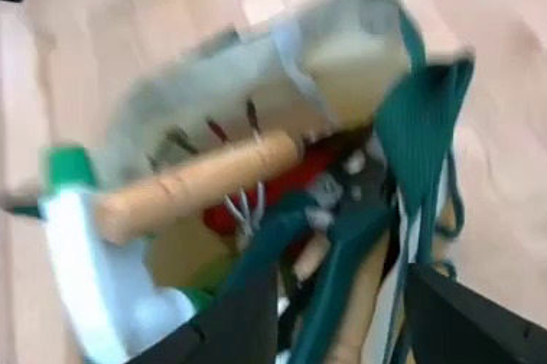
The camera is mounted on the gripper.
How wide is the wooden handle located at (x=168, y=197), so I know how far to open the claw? 0.6 inches
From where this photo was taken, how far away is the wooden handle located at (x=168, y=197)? 6.1 inches
